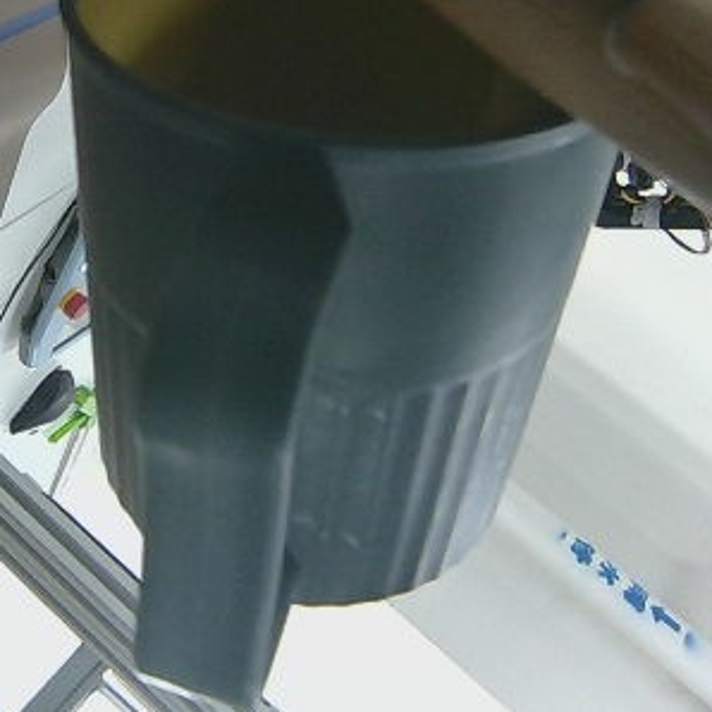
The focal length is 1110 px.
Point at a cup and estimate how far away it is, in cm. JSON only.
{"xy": [338, 213], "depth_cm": 12.9}
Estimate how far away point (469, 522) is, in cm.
17.6
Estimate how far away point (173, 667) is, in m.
0.145
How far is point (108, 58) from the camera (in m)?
0.136
